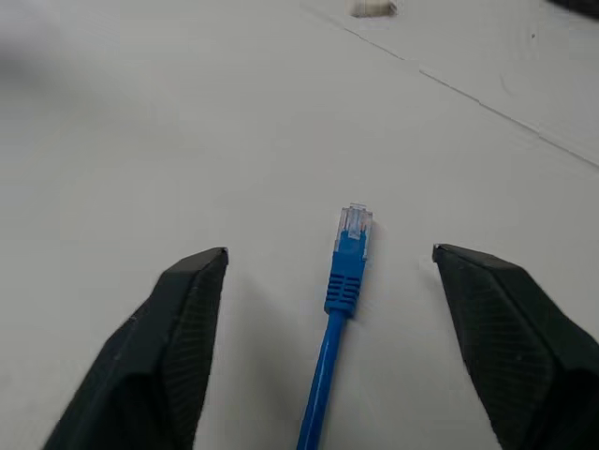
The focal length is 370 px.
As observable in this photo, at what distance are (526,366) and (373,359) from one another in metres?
0.062

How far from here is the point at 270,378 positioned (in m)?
0.115

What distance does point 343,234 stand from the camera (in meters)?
0.137

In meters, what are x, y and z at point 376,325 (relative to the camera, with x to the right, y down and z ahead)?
(0.028, 0.035, 0.126)

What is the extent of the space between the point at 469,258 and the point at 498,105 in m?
0.163

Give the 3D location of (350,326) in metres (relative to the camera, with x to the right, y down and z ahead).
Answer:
(0.019, 0.035, 0.126)

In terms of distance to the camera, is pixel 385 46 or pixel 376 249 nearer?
pixel 376 249

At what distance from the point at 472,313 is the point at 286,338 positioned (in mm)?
62

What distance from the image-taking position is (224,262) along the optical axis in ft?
0.323

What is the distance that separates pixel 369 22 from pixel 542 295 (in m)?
0.251

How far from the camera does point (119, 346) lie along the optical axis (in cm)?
6.1

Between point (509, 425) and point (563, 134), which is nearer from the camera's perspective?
point (509, 425)

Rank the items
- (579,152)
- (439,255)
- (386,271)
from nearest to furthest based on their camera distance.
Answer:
(439,255) < (386,271) < (579,152)

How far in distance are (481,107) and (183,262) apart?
0.194 meters

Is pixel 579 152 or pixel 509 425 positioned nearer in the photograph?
pixel 509 425

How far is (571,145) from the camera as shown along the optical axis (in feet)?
0.622

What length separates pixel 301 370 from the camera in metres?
0.117

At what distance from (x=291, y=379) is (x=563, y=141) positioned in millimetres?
186

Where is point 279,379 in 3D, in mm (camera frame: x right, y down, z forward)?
(-5, 48, 115)

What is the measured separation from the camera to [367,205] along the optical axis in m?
0.158

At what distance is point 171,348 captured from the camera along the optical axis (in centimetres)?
6.1

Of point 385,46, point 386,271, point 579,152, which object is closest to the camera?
point 386,271

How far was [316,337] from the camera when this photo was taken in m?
0.124
